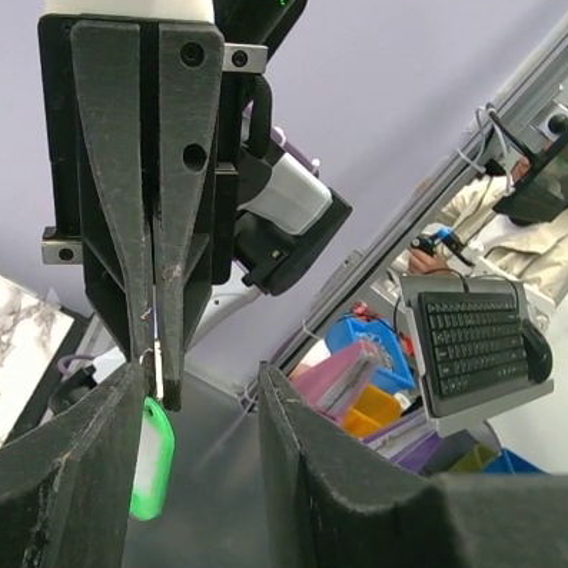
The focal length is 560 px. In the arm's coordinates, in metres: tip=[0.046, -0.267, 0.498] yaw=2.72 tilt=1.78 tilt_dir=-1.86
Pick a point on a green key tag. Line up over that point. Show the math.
Green key tag: pixel (156, 437)
Spot straight below the gripper: (168, 416)
Error right in the picture ≈ -0.003 m
Error up in the picture ≈ -0.009 m
Picture right, in the arm's axes = (cos(yaw), sin(yaw)) = (cos(2.72), sin(2.72)) = (-0.912, 0.409)
Picture up, in the arm's axes = (-sin(yaw), cos(yaw)) = (-0.409, -0.912)
Move = error right × picture right + error up × picture up = -0.003 × (-0.912, 0.409) + (-0.009) × (-0.409, -0.912) = (0.006, 0.007) m
New position = tip + move = (0.046, -0.267) + (0.006, 0.007) = (0.052, -0.260) m
Length of the move = √(0.006² + 0.007²) = 0.009 m
Lined up already (within 0.02 m)? 0.009 < 0.02, so yes
